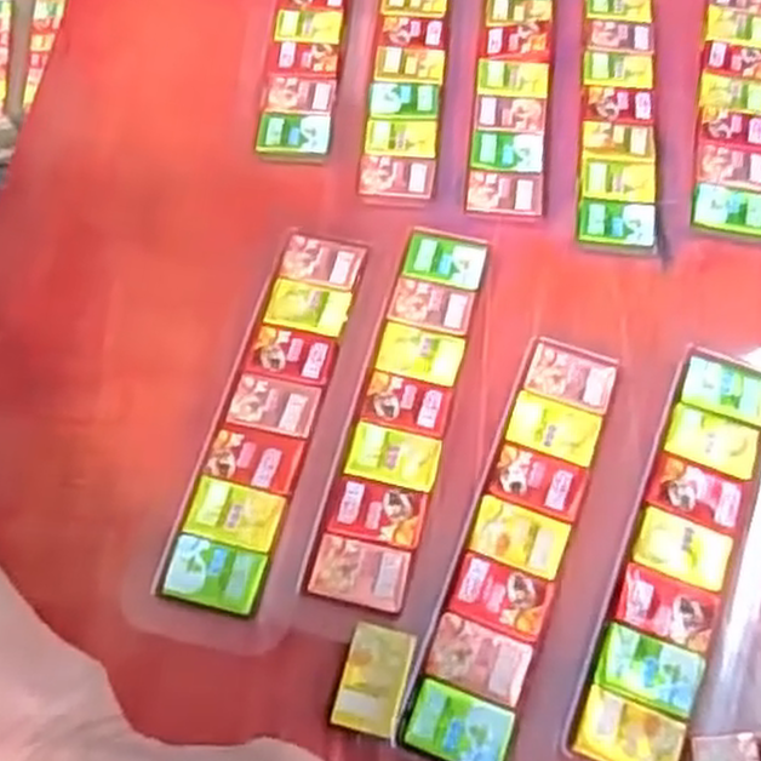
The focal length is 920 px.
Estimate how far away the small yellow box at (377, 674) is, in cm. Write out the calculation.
Opposite edges: (389, 627), (359, 734)
Real size ≈ 2.9 cm
Size in the image = √((389 − 359)² + (734 − 627)²) = 111 px
Distance = focal length × real size / size in the image = 920 × 2.9 / 111 = 24.0 cm
